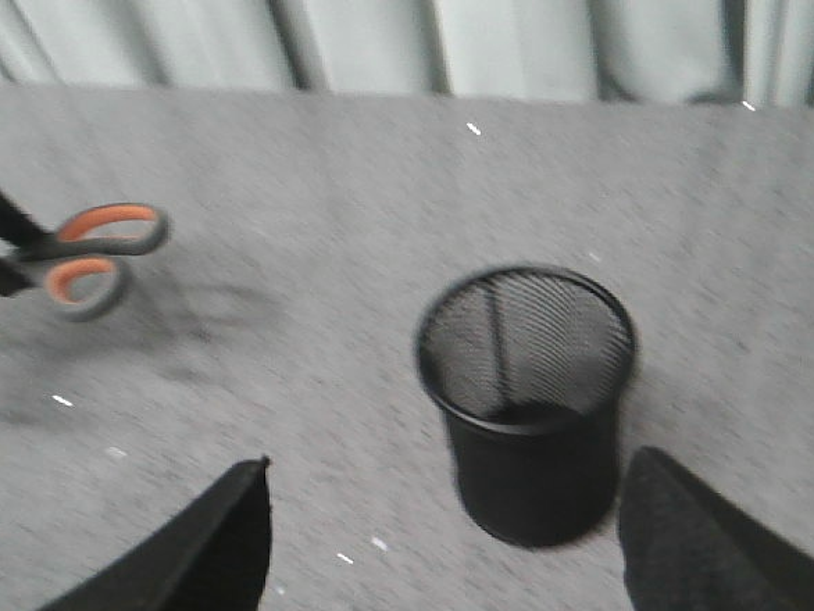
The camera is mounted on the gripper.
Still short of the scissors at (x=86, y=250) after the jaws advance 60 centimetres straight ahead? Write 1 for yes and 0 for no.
0

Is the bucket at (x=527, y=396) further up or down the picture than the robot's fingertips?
up

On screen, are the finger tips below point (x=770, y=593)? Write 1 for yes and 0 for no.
0

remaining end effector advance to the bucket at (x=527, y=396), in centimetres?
21.3 centimetres

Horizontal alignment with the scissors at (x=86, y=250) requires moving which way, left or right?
left

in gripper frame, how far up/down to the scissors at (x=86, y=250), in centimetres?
down by 2.5 centimetres

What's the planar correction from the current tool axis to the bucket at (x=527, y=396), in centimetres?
right by 4.3 centimetres and down by 8.9 centimetres

